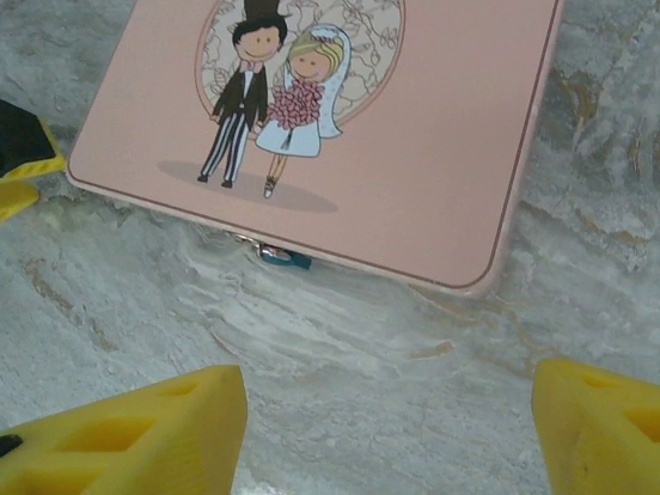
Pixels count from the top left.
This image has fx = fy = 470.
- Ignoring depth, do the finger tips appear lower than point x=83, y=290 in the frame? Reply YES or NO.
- YES.
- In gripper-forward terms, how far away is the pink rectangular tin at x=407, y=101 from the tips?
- 14.2cm.
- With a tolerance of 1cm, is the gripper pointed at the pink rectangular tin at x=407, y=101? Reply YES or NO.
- NO.
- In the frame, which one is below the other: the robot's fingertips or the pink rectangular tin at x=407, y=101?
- The robot's fingertips.
